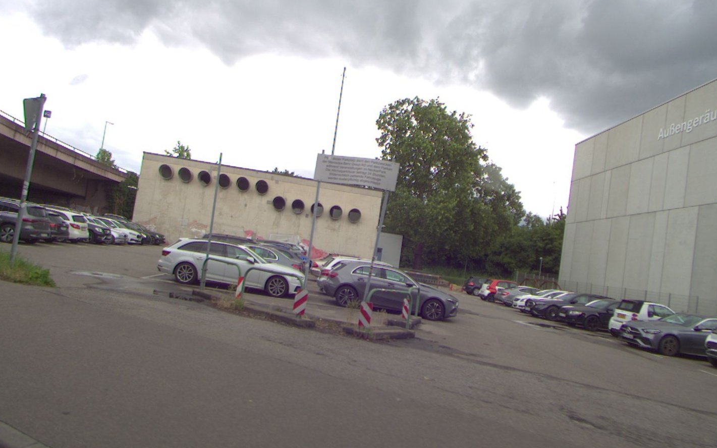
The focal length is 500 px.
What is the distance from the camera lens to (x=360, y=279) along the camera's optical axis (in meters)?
15.4

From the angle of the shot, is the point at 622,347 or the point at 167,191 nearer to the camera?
the point at 622,347

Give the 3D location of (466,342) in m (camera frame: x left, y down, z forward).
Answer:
(-2.57, 2.73, 11.91)

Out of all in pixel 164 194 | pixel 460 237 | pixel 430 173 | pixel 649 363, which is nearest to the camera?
pixel 649 363

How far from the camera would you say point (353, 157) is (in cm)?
1052

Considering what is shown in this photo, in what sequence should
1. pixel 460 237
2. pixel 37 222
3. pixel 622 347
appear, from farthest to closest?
pixel 460 237 > pixel 37 222 > pixel 622 347

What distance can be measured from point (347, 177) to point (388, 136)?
1716 inches

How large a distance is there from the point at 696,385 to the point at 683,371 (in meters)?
1.99

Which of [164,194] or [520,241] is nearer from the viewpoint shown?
[164,194]

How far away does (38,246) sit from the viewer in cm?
1979

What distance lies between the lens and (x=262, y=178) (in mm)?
39380

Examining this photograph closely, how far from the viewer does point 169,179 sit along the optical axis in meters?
38.7

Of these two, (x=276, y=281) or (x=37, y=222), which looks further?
(x=37, y=222)

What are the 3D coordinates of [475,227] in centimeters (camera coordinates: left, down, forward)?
(-1172, 38, 5047)

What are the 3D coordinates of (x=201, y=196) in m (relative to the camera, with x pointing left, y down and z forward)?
(12.36, -2.10, 38.88)

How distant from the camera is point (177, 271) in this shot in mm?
14981

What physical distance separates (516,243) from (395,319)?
204ft

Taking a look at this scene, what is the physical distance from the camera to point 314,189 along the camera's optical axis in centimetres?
3970

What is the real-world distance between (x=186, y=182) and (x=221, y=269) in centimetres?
2589

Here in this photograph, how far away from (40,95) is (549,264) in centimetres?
6922

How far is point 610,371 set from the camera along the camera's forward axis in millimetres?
11175

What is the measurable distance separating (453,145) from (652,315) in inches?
1248

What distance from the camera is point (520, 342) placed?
44.2 ft
